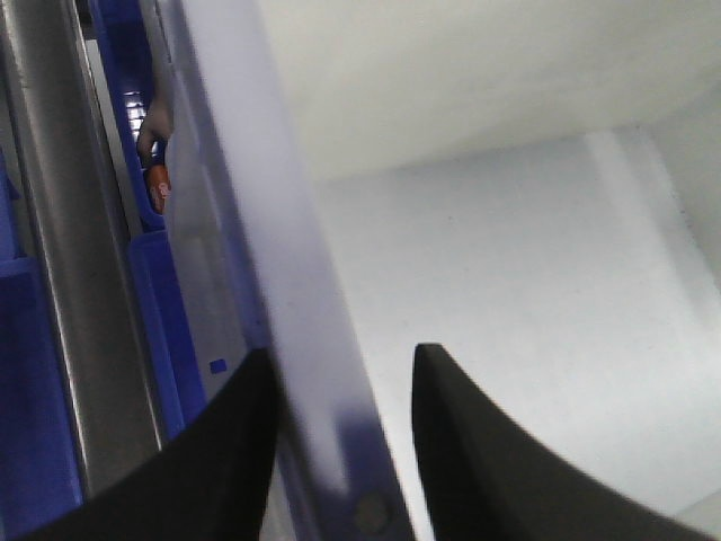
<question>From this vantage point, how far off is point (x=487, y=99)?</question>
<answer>0.300 metres</answer>
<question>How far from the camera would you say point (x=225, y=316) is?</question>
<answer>0.137 metres</answer>
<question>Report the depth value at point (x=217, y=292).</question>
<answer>0.144 metres</answer>
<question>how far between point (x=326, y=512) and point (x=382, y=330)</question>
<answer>0.242 metres</answer>
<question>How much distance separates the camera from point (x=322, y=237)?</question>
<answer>0.110 metres</answer>
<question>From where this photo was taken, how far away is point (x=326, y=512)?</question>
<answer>0.091 metres</answer>
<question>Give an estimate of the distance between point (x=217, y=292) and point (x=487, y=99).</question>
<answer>0.210 metres</answer>
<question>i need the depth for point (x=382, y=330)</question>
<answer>0.332 metres</answer>
